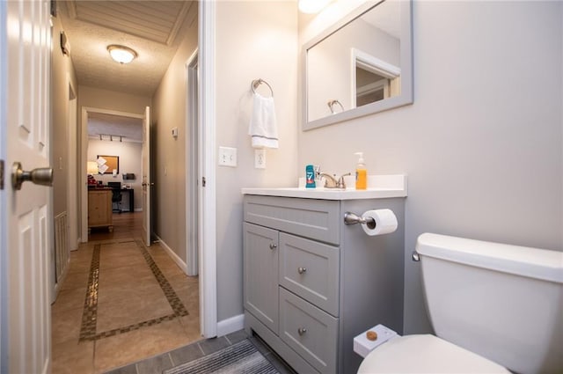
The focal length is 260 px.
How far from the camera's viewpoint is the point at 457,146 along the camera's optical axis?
1.07 meters

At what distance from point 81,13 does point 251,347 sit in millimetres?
3067

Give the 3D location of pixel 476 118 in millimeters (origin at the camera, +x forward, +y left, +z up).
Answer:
(1018, -771, 272)

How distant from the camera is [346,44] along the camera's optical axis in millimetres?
1562

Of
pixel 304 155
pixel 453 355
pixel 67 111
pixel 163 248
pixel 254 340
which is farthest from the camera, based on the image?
pixel 163 248

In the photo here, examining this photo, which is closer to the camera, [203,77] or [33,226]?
[33,226]

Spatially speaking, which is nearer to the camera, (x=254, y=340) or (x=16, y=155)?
(x=16, y=155)

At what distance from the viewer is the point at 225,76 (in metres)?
1.57

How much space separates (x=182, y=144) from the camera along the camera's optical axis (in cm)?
270

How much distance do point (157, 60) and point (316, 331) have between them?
135 inches

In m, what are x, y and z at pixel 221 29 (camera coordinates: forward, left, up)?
(1.54, 0.36, 0.94)

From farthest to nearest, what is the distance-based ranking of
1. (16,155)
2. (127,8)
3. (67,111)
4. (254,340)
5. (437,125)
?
(67,111) > (127,8) > (254,340) > (437,125) > (16,155)

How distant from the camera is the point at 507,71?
0.94 m

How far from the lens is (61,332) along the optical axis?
1543mm

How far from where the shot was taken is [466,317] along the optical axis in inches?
31.8

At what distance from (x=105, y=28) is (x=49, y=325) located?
270cm

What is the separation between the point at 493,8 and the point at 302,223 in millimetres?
1107

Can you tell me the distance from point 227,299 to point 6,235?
119cm

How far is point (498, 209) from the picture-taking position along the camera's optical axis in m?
0.97

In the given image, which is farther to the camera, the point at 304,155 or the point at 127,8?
the point at 127,8

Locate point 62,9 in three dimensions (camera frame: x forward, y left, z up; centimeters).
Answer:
(227, 193, 157)

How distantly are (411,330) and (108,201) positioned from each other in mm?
5081

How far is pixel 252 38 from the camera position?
5.49 ft
